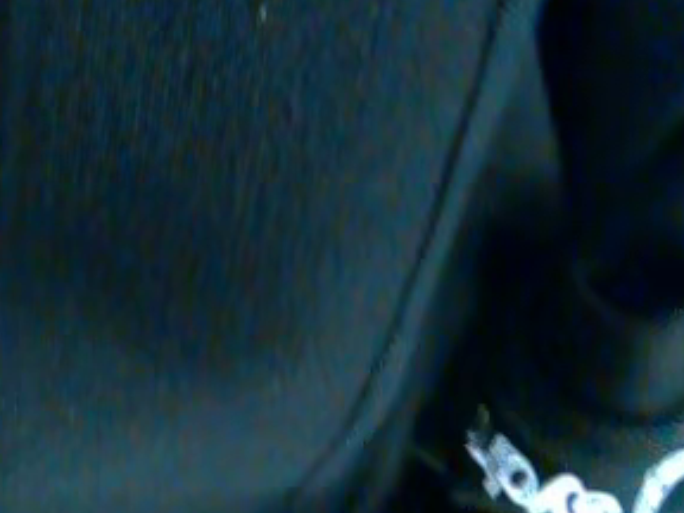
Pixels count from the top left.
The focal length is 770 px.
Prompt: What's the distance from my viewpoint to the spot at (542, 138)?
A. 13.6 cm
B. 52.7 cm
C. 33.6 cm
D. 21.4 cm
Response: A

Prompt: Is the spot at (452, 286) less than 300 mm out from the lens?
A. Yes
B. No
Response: A

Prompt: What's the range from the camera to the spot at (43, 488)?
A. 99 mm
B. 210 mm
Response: A

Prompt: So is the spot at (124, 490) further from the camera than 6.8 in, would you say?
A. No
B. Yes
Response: A

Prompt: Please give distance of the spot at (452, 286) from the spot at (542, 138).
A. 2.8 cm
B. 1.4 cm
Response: A

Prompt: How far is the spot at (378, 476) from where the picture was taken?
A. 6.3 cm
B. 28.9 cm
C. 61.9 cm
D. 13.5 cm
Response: D

